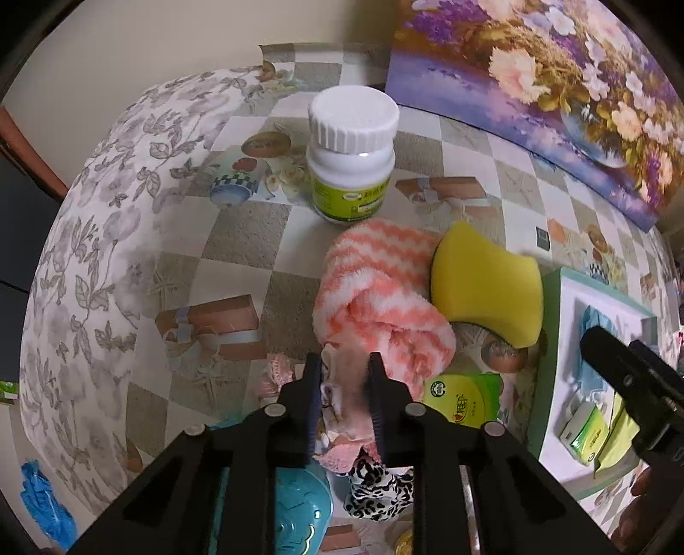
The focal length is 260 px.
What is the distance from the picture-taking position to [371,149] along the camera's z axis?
12.5 cm

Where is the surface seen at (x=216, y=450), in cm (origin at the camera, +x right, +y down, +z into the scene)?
(-3.7, 4.6, 6.1)

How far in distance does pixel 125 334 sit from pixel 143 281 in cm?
5.3

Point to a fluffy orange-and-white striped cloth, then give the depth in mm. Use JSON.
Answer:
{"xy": [381, 295], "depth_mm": 137}

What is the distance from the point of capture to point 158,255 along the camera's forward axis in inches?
7.87

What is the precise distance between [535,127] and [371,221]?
285 millimetres

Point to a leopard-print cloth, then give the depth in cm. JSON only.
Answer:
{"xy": [381, 491], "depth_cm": 12.3}

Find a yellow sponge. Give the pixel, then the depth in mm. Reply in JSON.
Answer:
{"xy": [483, 282], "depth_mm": 160}

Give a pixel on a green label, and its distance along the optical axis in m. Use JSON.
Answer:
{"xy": [353, 158], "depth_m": 0.133}

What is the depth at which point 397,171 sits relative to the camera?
8.95 inches

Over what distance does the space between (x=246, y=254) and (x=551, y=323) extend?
265 mm

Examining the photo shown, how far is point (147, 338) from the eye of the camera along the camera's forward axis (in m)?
0.180

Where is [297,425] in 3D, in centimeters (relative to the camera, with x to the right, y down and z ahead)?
(-1.3, 4.1, 7.4)

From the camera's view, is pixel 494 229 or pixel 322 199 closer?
pixel 322 199

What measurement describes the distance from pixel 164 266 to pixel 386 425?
0.731 ft

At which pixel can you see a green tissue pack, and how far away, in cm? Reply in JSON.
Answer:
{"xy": [464, 399], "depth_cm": 15.3}

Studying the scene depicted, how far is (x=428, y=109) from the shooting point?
0.823 feet

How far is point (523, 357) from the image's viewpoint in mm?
185

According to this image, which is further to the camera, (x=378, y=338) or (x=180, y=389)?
(x=180, y=389)

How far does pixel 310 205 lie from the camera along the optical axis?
0.705 ft

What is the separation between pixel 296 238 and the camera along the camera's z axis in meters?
0.206

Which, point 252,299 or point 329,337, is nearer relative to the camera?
point 329,337
